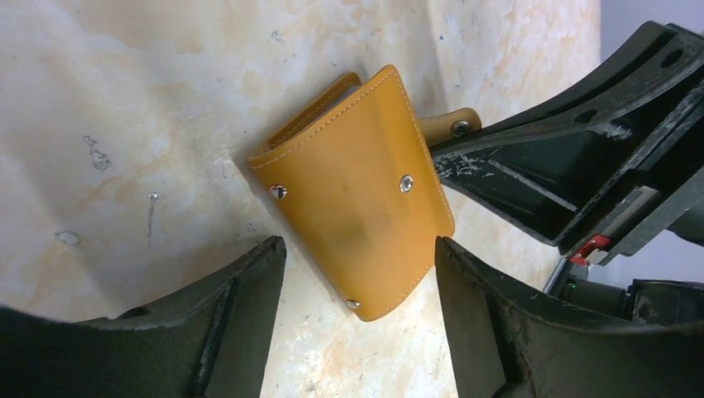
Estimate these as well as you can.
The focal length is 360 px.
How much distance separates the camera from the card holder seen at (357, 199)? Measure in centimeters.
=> ~15.6 cm
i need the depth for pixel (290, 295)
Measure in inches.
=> ~6.3 in
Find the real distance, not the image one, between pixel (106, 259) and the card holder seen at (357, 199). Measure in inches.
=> ~3.6 in
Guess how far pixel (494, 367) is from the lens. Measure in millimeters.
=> ~84 mm
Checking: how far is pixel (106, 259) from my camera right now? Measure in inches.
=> ~4.3 in
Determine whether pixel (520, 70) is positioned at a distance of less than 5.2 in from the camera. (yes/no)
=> no
